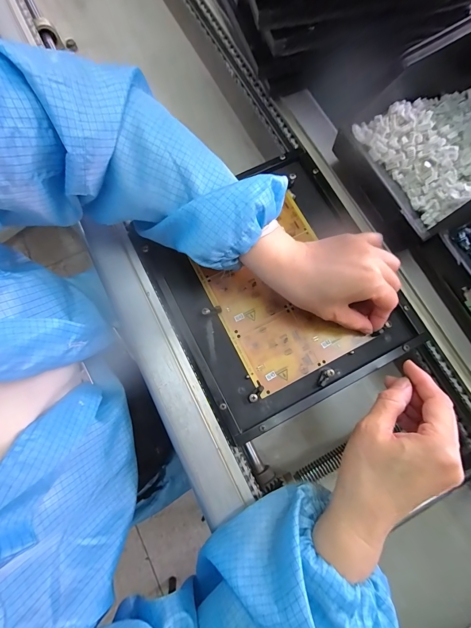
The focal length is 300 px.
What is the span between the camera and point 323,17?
29.9 centimetres

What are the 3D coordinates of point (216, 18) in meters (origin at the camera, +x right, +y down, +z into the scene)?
(-0.028, -0.429, 0.435)

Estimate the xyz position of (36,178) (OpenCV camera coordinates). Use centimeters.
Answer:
(-14.6, -10.0, 22.0)

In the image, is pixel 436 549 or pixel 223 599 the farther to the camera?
pixel 436 549

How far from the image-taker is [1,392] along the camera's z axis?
0.21 metres

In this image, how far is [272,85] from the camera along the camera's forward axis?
14.64 inches

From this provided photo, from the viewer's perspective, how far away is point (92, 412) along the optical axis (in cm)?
26.7

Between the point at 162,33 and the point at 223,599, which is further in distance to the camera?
the point at 162,33

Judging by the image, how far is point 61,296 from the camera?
0.930 ft

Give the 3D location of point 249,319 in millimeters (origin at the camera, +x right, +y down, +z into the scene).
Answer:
(15, 7, 326)

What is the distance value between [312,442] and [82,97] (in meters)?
0.43

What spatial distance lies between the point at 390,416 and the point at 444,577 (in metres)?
0.29

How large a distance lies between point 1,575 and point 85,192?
27.0cm

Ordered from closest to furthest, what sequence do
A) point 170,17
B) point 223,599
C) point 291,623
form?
point 291,623 → point 223,599 → point 170,17

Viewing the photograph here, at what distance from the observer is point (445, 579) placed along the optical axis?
35.9 centimetres

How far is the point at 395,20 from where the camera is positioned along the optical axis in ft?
1.07

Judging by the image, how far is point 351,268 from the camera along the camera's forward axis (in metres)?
0.25

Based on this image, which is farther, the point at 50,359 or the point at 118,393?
the point at 118,393

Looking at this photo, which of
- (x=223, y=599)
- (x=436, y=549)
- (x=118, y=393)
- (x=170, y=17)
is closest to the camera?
(x=223, y=599)

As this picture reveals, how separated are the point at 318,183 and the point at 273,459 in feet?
1.17

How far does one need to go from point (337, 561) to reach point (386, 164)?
36.2cm

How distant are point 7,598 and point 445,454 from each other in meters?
0.30

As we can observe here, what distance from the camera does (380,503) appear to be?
210mm
